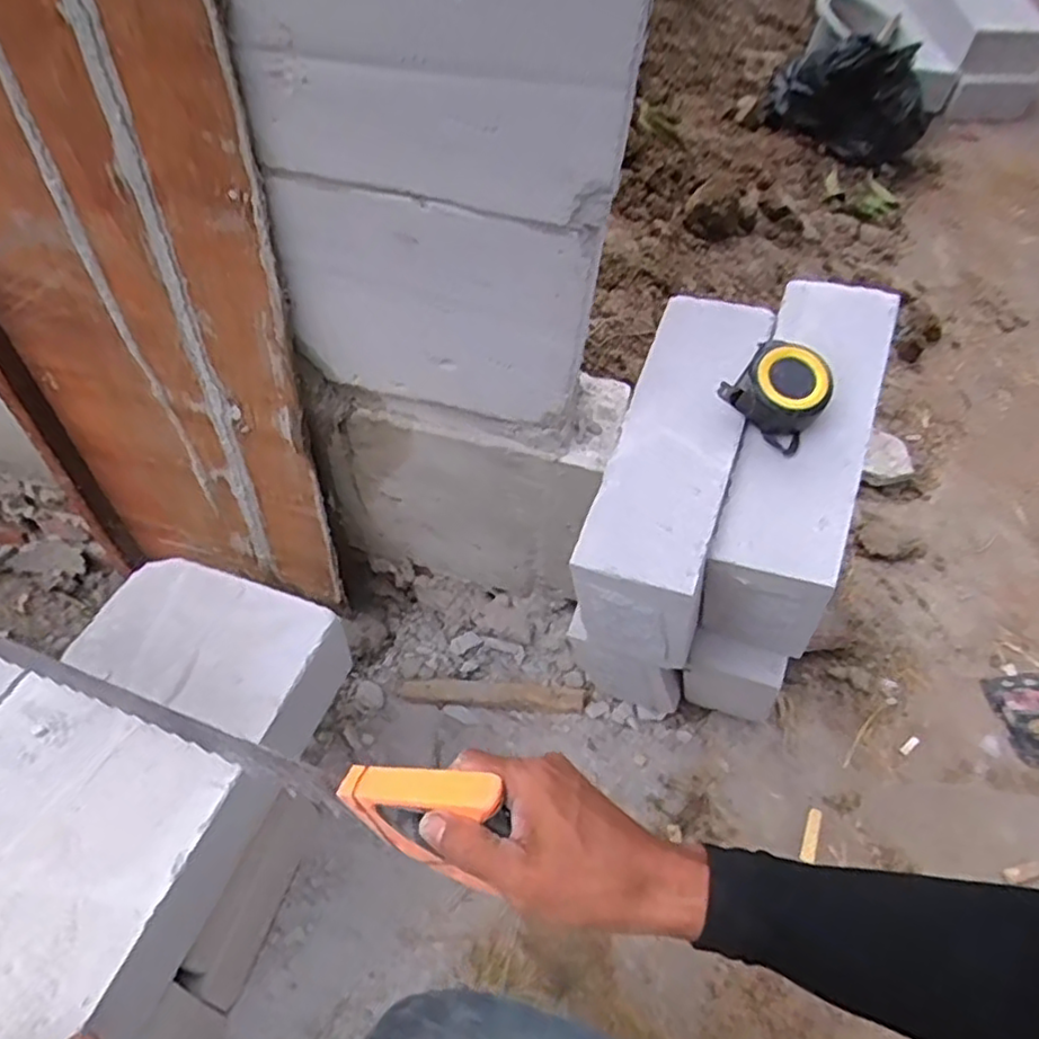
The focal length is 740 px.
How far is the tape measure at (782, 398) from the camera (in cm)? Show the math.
Edge pixels: (720, 383), (795, 454)
Actual size ≈ 8.4 cm
Size in pixels = √((795 − 720)² + (454 − 383)²) = 103 px
Depth = focal length × actual size ÷ size in pixels = 740 × 8.4 ÷ 103 = 60.3 cm
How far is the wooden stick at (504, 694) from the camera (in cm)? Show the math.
Edge pixels: (399, 687), (586, 700)
Actual size ≈ 22.9 cm
Size in pixels = √((586 − 399)² + (700 − 687)²) = 187 px
Depth = focal length × actual size ÷ size in pixels = 740 × 22.9 ÷ 187 = 90.6 cm
